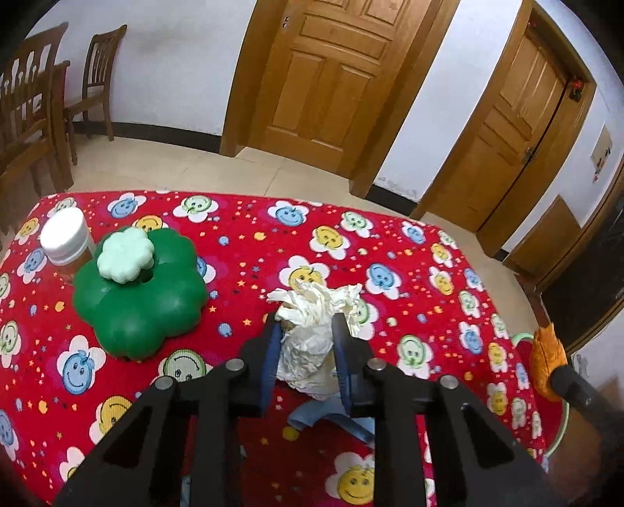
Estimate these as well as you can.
Q: Farther one, point 289,281 or point 431,233?
A: point 431,233
Q: Find the distance between point 385,332 and point 289,281. Report lengths in mm.
A: 82 millimetres
Q: What depth does the camera see point 362,191 at, in mm?
A: 1467 millimetres
